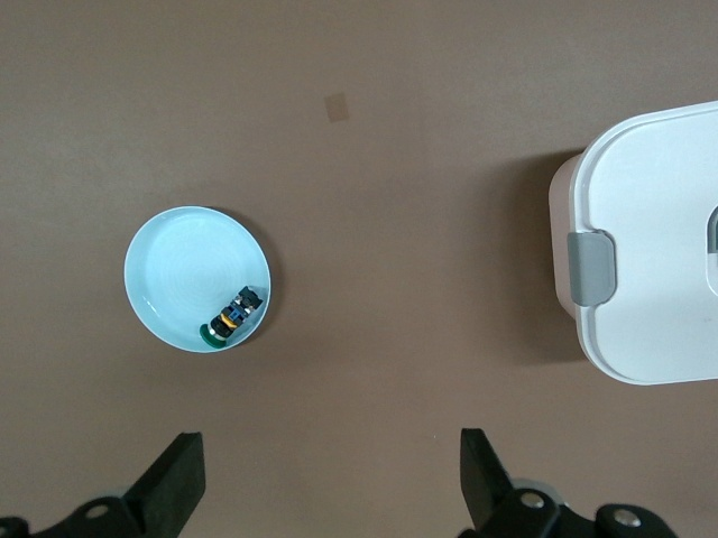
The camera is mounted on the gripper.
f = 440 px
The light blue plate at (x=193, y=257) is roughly 0.183 meters across.
